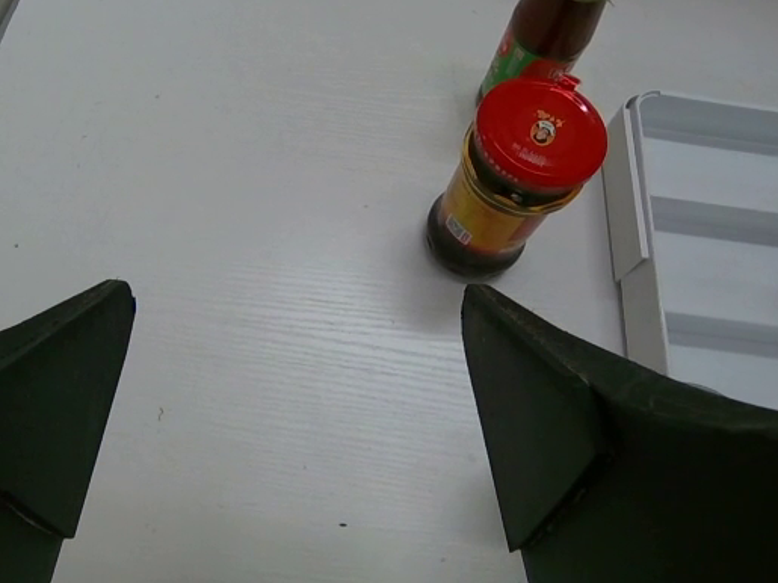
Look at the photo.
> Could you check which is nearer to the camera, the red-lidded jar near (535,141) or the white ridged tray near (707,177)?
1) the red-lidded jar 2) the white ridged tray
1
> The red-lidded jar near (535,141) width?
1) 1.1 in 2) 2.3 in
2
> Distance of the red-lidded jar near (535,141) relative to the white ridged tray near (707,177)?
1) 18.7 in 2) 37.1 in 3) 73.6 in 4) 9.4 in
4
